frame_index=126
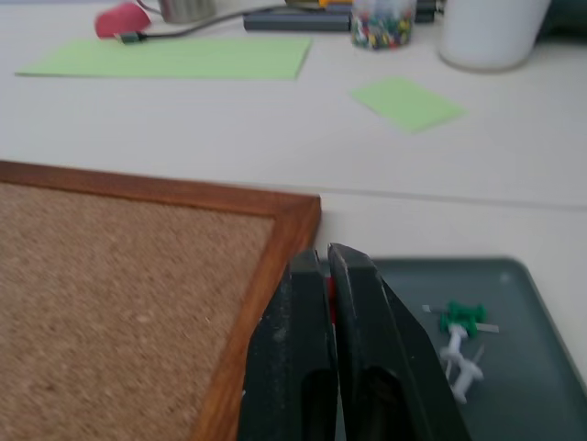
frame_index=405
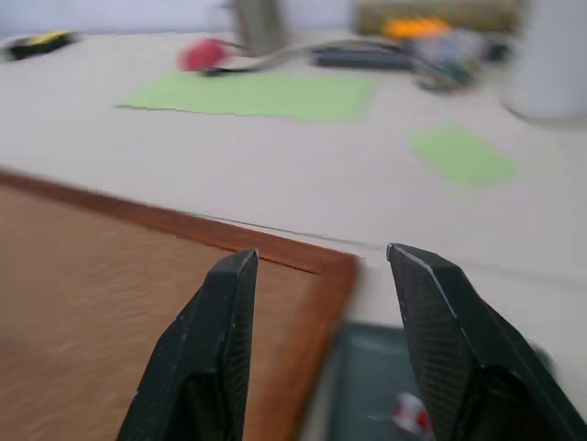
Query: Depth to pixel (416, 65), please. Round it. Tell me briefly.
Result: Pixel (416, 65) sits about 14 inches away.
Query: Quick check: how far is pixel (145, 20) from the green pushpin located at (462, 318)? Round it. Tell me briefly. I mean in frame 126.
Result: roughly 20 inches
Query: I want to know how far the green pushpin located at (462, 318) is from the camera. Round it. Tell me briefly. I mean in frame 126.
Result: About 6 inches from the camera.
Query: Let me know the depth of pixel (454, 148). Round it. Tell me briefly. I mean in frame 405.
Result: Somewhere near 11 inches.
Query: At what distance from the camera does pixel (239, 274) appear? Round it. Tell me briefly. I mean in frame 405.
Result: Maybe 3 inches.
